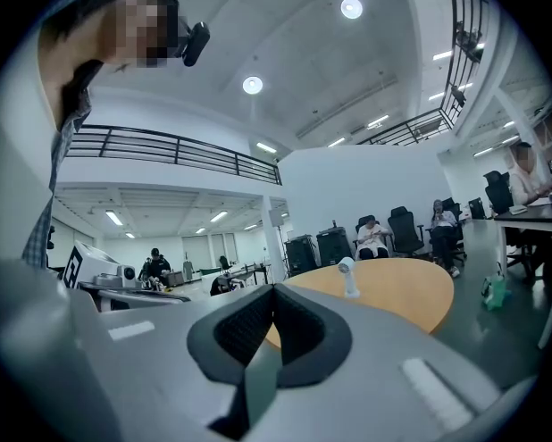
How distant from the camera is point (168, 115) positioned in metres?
2.20

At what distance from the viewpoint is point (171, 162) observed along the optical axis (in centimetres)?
212.6

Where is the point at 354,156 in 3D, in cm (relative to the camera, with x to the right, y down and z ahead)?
(174.0, -143.2, 257.1)

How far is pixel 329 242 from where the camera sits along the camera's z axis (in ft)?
7.91

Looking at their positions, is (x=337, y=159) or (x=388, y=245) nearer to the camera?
(x=388, y=245)

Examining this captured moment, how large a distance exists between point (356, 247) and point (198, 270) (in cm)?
677.0

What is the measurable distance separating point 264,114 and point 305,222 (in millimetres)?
4082

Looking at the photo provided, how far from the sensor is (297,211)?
11.944 ft

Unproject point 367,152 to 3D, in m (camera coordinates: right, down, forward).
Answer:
(1.965, -1.474, 2.361)

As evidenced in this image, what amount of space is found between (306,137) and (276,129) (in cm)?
179.6

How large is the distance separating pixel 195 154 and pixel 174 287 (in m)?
5.97

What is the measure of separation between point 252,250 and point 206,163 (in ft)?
15.61

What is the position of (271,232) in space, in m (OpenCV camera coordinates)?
(-0.099, 0.283, 3.262)

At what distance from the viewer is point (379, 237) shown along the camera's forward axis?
2077 millimetres

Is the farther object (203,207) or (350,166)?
(203,207)

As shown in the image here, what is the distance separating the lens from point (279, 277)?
10.121 feet

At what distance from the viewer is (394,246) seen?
1.97 meters

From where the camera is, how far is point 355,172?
2.59 metres

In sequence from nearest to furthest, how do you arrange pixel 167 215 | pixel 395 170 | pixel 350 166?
pixel 395 170, pixel 350 166, pixel 167 215

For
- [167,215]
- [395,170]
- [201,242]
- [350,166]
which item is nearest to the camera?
[395,170]

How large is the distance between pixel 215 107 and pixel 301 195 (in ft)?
11.92

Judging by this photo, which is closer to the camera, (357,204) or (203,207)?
(357,204)

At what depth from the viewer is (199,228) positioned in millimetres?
5267
